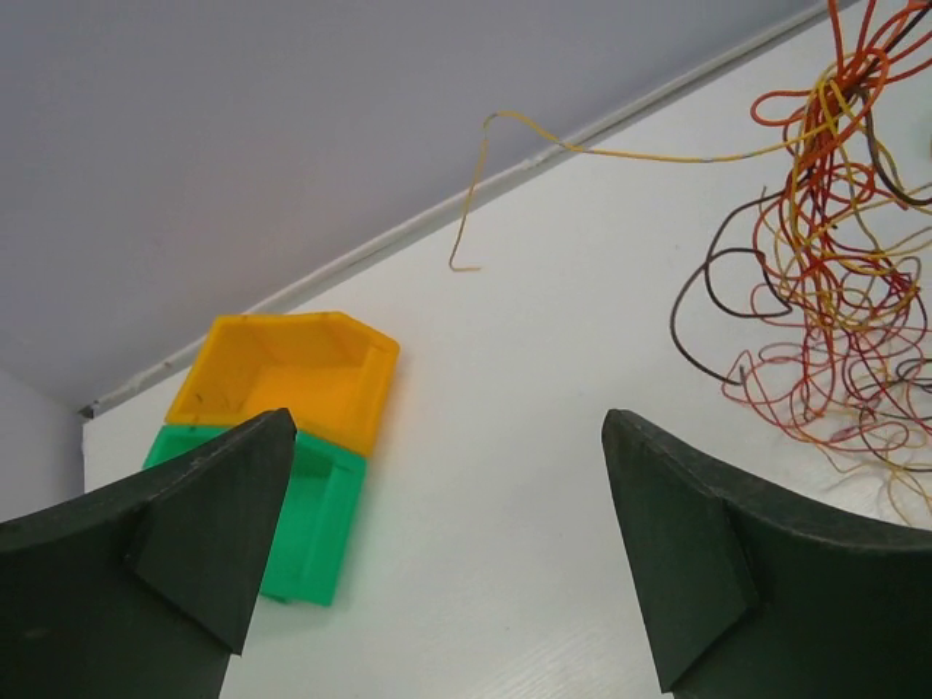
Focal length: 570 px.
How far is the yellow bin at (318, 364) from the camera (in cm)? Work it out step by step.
Physical size ≈ 18.5 cm
Opposite edges: (197, 358), (388, 390)
Apparent size = √((388 − 197)² + (390 − 358)²) = 194 px
Depth = focal length × physical size ÷ apparent size = 570 × 18.5 ÷ 194 = 54.4 cm
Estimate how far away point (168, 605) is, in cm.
8.9
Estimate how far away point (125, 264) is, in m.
0.587
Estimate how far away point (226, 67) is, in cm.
50.2
